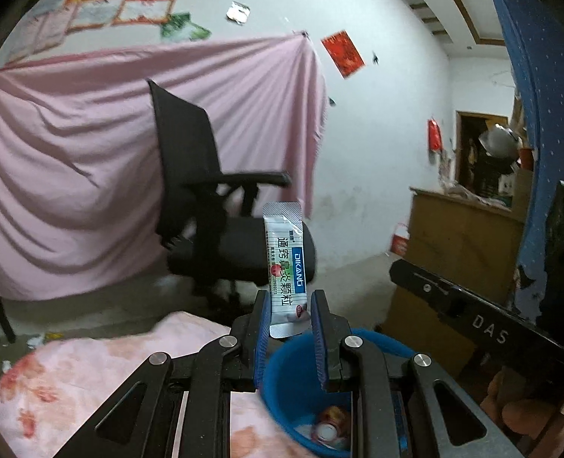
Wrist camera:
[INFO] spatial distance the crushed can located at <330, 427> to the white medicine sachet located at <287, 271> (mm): 477
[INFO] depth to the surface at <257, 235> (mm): 736
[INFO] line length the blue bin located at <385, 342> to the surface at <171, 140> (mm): 674
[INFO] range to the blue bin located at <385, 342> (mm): 363
